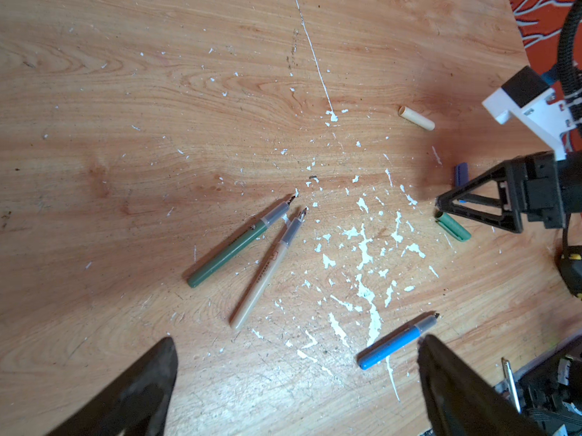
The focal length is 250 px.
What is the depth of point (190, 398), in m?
0.19
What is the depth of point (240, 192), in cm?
24.0
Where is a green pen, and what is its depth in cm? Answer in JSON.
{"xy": [234, 246], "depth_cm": 21.9}
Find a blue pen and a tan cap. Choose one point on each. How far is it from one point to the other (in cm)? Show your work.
Blue pen: pixel (393, 344), depth ≈ 25.8 cm
Tan cap: pixel (417, 118), depth ≈ 34.5 cm
Offset across the image ≈ 26.2 cm
Depth offset = 34.5 - 25.8 = 8.7 cm
Distance = √(offset across the image² + depth offset²) = √(26.2² + 8.7²) = 27.6 cm
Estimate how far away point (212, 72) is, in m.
0.25
